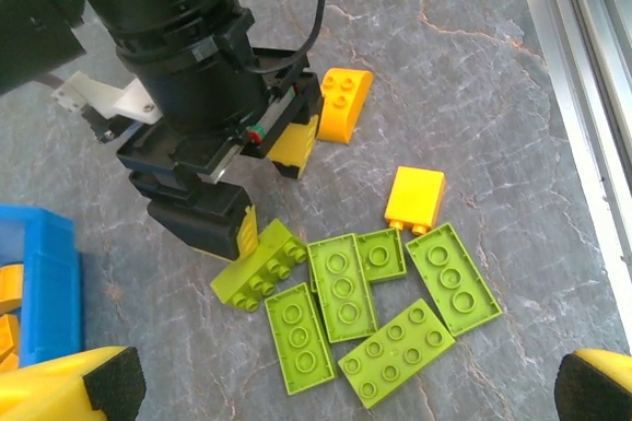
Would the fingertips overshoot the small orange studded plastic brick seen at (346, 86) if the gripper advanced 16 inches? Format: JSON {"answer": true}
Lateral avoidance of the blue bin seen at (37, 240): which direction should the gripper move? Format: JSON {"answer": "right"}
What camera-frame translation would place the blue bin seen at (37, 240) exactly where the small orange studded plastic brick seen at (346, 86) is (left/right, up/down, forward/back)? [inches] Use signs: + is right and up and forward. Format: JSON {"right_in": 9.2, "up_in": 4.6, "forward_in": 0.2}
